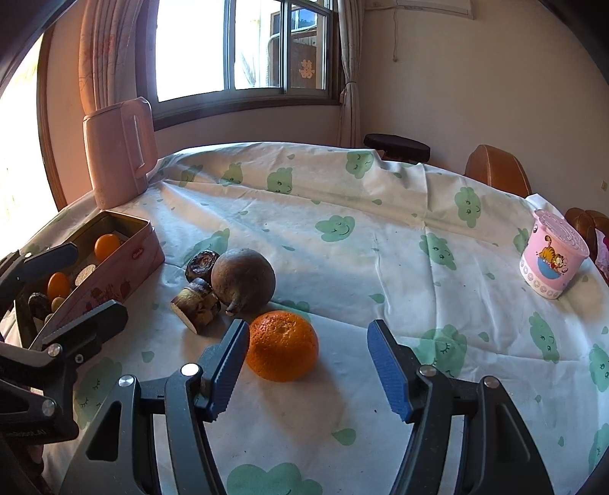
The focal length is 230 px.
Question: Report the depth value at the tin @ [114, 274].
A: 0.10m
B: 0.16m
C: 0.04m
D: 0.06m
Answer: B

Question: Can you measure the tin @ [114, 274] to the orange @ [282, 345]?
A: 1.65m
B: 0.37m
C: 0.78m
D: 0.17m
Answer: D

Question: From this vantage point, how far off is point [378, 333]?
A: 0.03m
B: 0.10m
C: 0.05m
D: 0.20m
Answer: B

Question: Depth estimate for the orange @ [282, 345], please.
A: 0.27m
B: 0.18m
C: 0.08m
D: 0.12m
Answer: D

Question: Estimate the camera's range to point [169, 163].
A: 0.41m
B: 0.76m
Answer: A

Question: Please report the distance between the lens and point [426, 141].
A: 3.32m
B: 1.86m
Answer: B

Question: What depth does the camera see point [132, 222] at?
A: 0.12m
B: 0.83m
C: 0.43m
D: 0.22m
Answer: D

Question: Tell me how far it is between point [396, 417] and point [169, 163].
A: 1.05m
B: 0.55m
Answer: B

